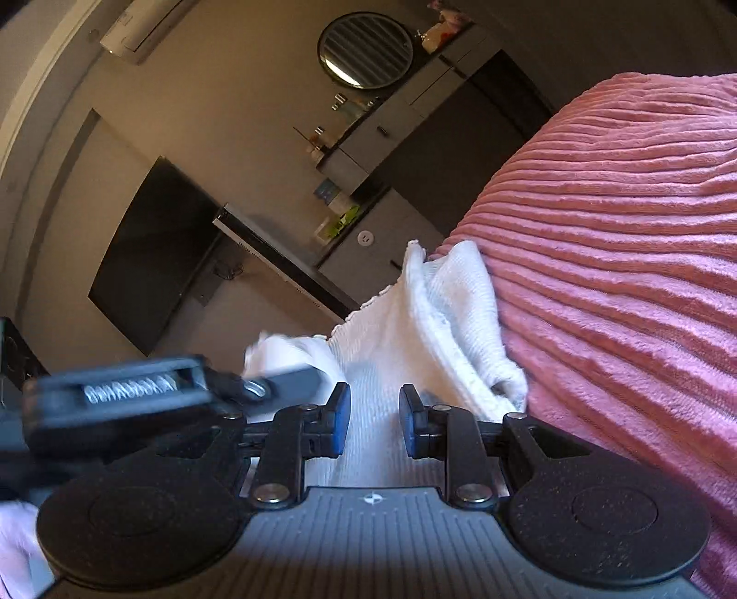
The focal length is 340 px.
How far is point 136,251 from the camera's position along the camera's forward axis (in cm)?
146.9

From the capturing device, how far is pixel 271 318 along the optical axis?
1.741 meters

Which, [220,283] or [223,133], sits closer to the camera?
[223,133]

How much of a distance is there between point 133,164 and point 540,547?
6.588 feet

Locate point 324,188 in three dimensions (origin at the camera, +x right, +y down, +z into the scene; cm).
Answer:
(-22.8, -53.5, 141.3)

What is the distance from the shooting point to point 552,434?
0.074 metres

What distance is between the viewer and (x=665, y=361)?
0.081m

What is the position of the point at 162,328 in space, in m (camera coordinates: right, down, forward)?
(-1.173, 0.089, 1.624)

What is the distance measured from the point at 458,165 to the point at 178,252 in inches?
56.42

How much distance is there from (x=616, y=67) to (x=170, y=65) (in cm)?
191.6

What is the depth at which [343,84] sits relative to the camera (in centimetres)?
125.4

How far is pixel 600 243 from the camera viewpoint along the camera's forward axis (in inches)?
5.61

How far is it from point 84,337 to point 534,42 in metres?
2.762

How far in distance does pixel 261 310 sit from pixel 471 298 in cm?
166.4

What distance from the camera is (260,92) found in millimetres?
1276

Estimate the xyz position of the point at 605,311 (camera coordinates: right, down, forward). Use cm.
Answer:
(9.3, 0.0, 11.7)

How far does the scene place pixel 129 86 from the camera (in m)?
1.179

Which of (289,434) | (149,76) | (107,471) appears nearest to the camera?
(107,471)

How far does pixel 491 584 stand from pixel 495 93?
171.2 cm

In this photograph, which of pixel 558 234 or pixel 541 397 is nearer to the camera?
pixel 541 397

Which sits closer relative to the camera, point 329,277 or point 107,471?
point 107,471

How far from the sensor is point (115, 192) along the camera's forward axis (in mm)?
1376

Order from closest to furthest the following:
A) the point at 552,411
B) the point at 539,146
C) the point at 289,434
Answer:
1. the point at 289,434
2. the point at 552,411
3. the point at 539,146
